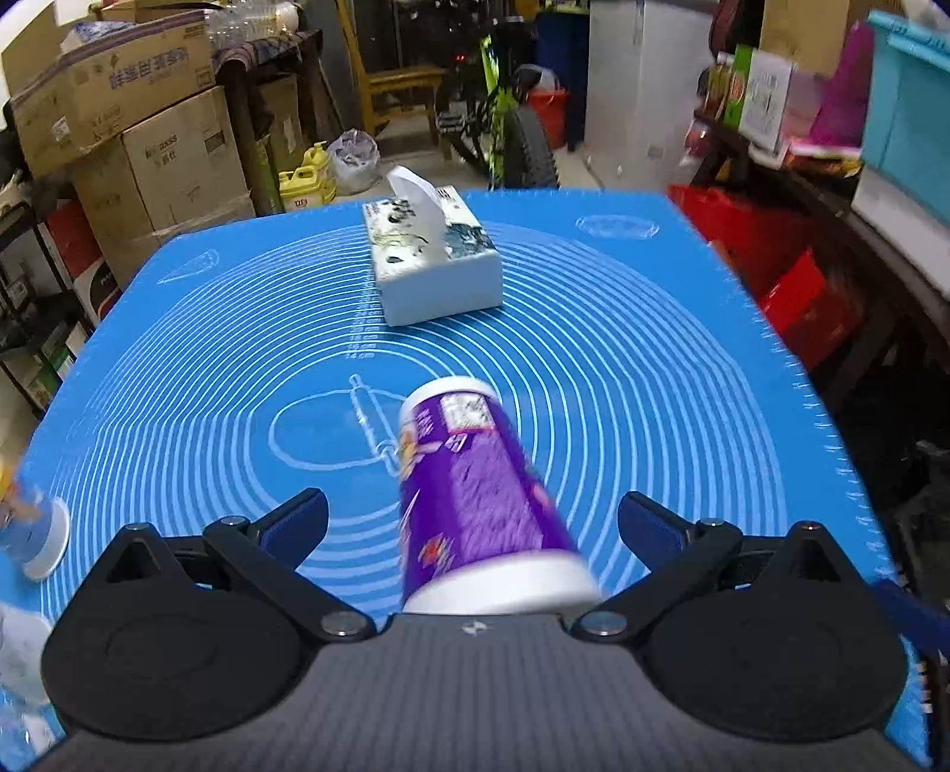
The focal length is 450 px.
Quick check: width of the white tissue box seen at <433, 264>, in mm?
Somewhere near 85 mm.

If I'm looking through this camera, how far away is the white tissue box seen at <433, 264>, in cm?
That's 29.0 cm.

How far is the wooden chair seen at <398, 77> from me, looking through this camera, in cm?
I'd estimate 145.5 cm.

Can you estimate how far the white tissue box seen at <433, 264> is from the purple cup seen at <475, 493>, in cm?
Just about 18.4 cm.

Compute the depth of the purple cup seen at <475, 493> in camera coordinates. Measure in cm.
15.5 cm from the camera.

